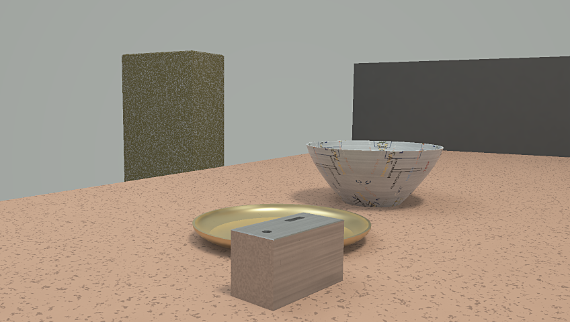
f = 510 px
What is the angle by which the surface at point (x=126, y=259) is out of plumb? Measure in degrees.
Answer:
approx. 90 degrees
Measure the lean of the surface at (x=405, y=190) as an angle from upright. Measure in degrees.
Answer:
approx. 39 degrees
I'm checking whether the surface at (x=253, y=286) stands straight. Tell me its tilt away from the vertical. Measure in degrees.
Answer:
approx. 0 degrees
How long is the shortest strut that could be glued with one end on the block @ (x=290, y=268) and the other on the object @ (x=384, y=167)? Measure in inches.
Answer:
approx. 6.9 inches
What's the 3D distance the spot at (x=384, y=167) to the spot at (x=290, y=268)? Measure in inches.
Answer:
approx. 9.5 inches
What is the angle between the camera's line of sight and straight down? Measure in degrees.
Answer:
approx. 84 degrees
